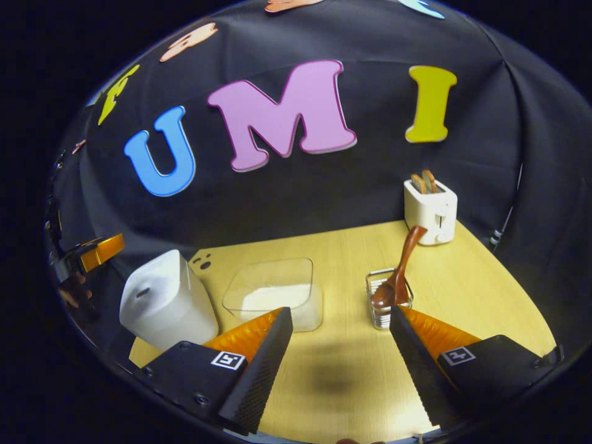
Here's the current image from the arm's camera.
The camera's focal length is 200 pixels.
From the viewpoint of this photo, the point at [401, 86] is 0.355 m away.
Going straight from the point at [389, 189] to the point at [327, 155] covers 0.254 m.
From the camera's viewpoint, the closer of the point at [327, 155] and the point at [412, 236] is the point at [412, 236].
The camera's distance to the point at [389, 189] comes out to 0.600 m.
The actual distance between the point at [458, 173] and the point at [401, 86] is close to 0.403 m.
The distance from the point at [279, 98] to the point at [412, 236] is 0.460 m.
From the viewpoint of this photo, the point at [279, 98] is 0.399 m away.
